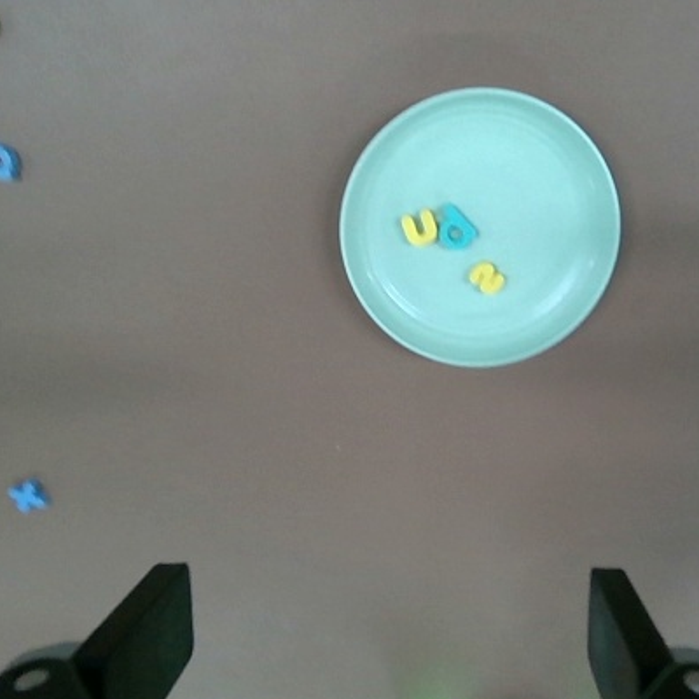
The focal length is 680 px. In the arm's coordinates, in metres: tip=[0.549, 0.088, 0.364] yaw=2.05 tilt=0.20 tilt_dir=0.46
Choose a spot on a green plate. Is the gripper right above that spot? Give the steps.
Green plate: at (561, 290)
Where the gripper would land: (423, 265)
Error right in the image: about 0.103 m
Error up in the image: about -0.020 m
Image right, in the arm's axes = (cos(yaw), sin(yaw)) = (cos(2.05), sin(2.05)) = (-0.461, 0.887)
Image up, in the arm's axes = (-sin(yaw), cos(yaw)) = (-0.887, -0.461)
Move = error right * image right + error up * image up = 0.103 * (-0.461, 0.887) + (-0.020) * (-0.887, -0.461) = (-0.030, 0.101) m
Target = tip + move = (0.549, 0.088) + (-0.030, 0.101) = (0.519, 0.189) m
Distance to move = sqrt((-0.030)^2 + 0.101^2) = 0.105 m
Lined up (within 0.02 m)? 0.105 >= 0.02, so no
